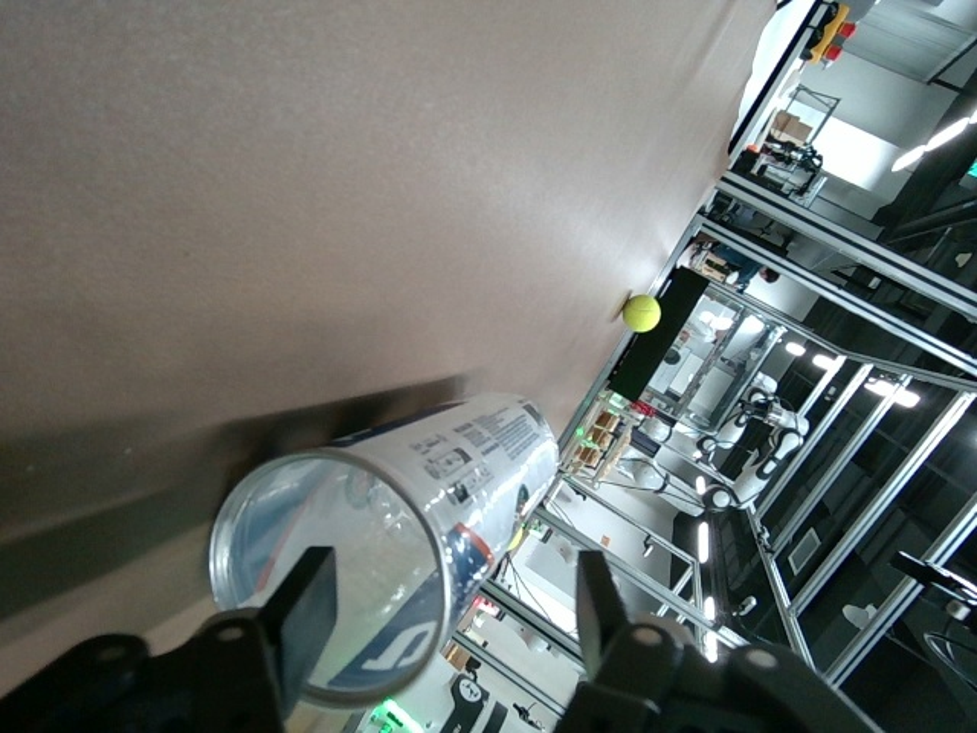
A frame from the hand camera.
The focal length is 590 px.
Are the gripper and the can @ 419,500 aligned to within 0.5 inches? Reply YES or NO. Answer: NO.
